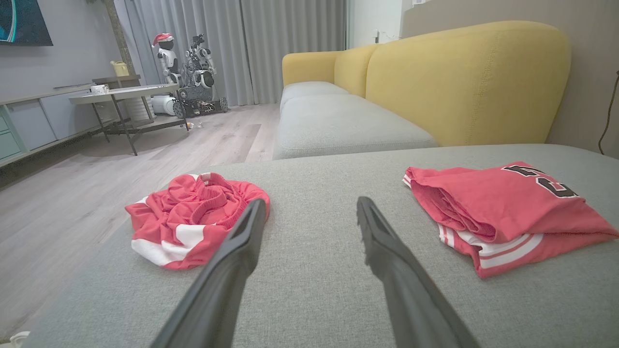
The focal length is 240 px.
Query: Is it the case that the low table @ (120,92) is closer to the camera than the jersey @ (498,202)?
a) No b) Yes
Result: a) No
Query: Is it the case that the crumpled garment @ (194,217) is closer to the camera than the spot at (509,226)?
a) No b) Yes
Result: a) No
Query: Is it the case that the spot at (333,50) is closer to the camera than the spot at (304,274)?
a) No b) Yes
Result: a) No
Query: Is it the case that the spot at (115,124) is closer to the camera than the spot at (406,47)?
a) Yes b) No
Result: b) No
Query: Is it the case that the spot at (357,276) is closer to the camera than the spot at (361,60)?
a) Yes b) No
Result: a) Yes
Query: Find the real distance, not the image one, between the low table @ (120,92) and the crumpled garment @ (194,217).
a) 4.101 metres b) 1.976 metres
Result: b) 1.976 metres
